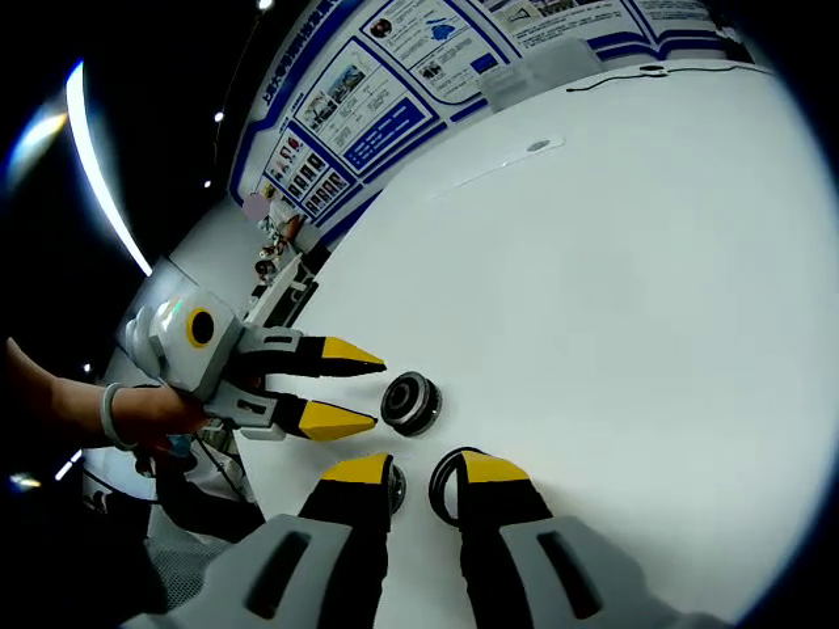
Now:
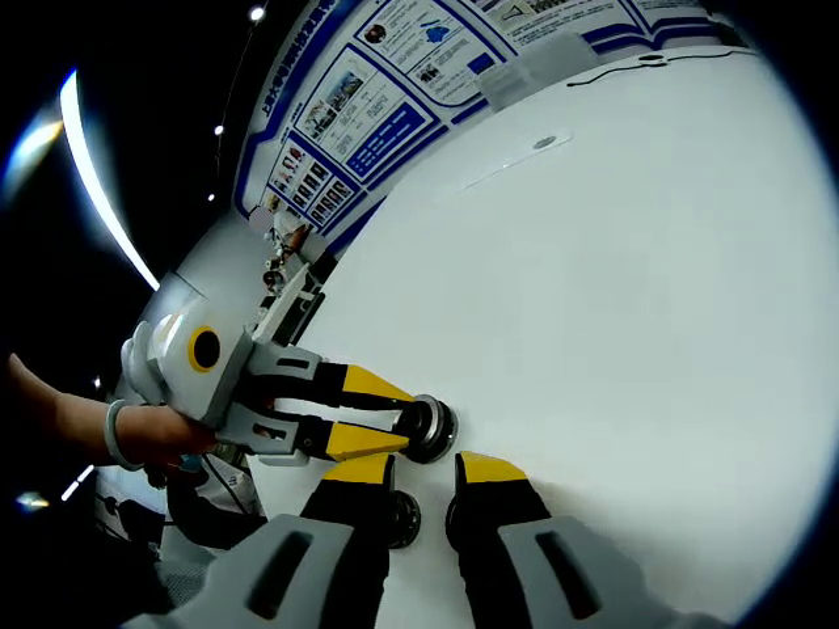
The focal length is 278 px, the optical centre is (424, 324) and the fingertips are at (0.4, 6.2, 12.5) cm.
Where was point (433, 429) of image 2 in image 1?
[418, 404]
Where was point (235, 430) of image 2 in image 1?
[221, 404]
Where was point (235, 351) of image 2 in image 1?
[226, 333]
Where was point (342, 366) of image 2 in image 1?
[321, 338]
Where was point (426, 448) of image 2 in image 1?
[410, 421]
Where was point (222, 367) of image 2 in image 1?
[215, 345]
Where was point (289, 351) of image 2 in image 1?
[275, 331]
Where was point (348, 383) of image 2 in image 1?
[326, 351]
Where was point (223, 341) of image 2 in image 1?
[217, 322]
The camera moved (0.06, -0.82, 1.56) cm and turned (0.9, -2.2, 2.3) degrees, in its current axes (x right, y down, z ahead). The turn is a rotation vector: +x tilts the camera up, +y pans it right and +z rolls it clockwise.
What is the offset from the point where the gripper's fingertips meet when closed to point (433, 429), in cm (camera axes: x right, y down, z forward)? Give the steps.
Match in image 1: (418, 404)
Lens distortion: too large to triangulate
Depth by eye ≈ 15.3 cm
Right of the camera ≈ 0.5 cm
Down from the camera ≈ 6.1 cm
Offset = (right, down, depth) - fingertips = (0.5, 6.1, 15.3) - (0.4, 6.2, 12.5) = (0.1, -0.1, 2.8) cm
Between the fingers? no
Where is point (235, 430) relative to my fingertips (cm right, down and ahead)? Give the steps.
Match in image 1: (221, 404)
Lens distortion: too large to triangulate
Depth by eye ≈ 14.0 cm
Right of the camera ≈ -12.3 cm
Down from the camera ≈ 6.9 cm
Offset = (right, down, depth) - fingertips = (-12.3, 6.9, 14.0) - (0.4, 6.2, 12.5) = (-12.7, 0.7, 1.5) cm
Between the fingers? no
